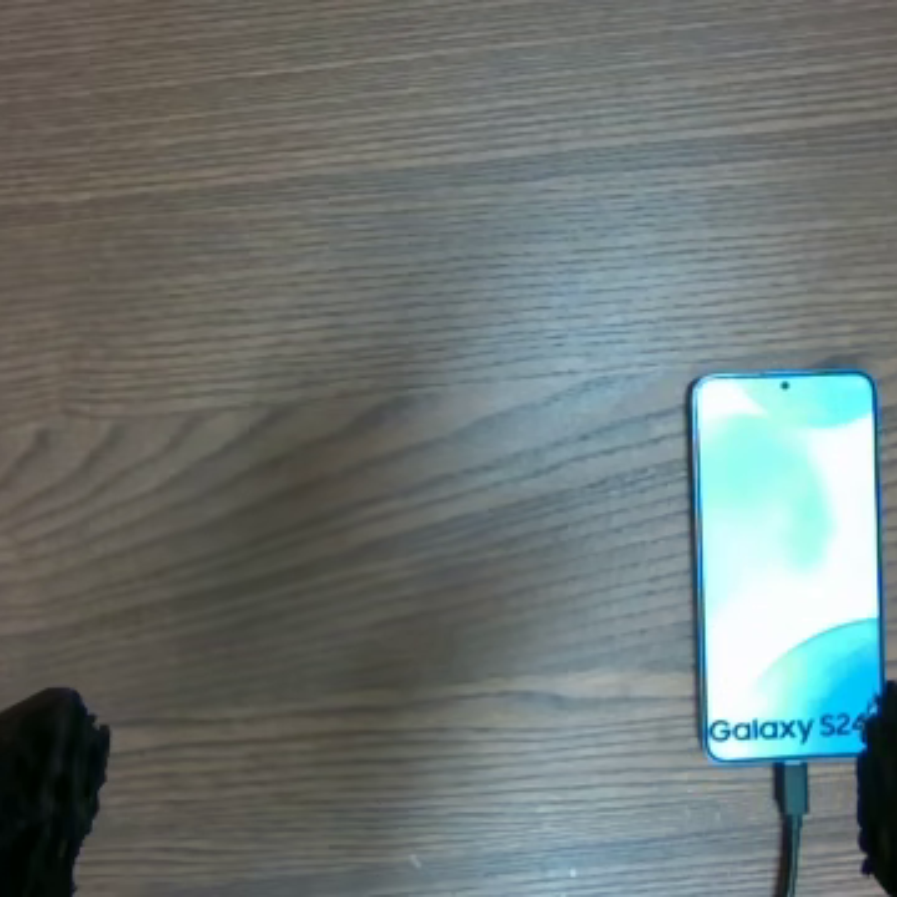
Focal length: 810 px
the phone at (783, 424) camera distance: 0.33 m
the phone at (783, 424) span across: 0.07 m
the phone at (783, 424) major axis length: 0.16 m
